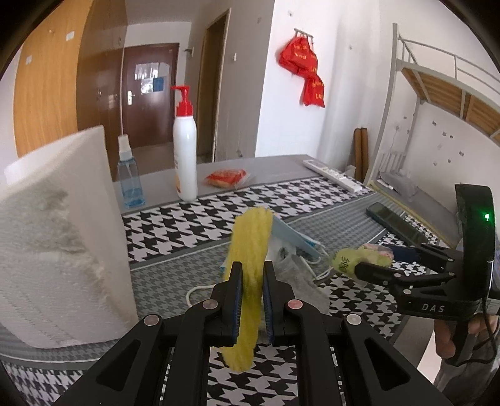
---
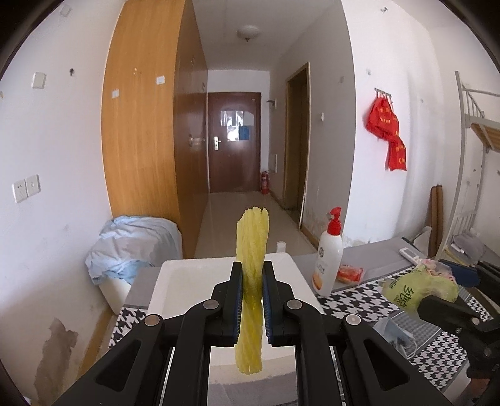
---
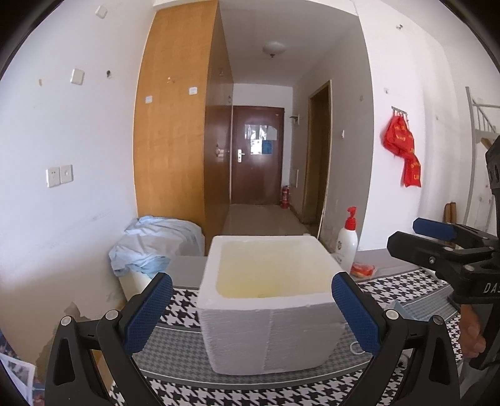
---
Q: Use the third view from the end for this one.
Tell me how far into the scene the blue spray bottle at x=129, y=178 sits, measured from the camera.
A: about 10.8 inches
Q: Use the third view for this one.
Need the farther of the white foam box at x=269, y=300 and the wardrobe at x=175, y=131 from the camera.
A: the wardrobe
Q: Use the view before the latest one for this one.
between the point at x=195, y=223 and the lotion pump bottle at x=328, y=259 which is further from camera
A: the point at x=195, y=223
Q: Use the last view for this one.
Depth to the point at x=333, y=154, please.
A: about 75.4 inches
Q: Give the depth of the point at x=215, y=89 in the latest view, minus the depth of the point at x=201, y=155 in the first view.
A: -50.1 inches
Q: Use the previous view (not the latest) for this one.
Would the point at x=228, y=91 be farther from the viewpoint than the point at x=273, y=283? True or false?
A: true
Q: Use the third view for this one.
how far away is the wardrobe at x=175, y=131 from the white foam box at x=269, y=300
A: about 54.4 inches
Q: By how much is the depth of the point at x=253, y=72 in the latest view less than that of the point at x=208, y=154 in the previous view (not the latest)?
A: 35.1 inches
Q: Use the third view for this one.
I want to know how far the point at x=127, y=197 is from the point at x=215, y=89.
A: about 47.6 inches
